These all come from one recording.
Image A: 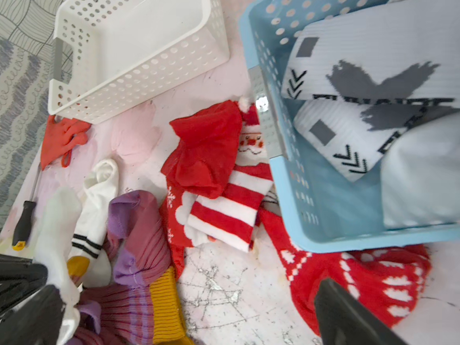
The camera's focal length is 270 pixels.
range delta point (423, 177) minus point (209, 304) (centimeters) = -8.1
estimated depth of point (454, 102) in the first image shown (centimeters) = 20.2
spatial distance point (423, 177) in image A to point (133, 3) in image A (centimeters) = 47.1
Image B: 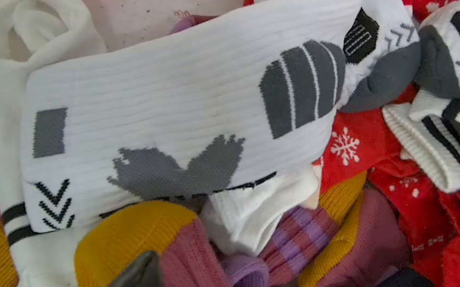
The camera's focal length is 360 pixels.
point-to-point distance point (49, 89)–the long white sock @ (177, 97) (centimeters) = 6.5
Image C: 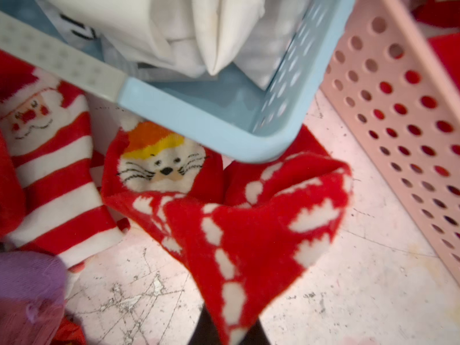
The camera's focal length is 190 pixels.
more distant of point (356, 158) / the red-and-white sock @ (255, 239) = point (356, 158)
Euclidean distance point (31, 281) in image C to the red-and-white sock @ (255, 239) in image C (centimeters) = 14.3
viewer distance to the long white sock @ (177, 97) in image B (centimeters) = 19.8
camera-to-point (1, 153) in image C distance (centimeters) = 11.2
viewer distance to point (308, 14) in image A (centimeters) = 26.9
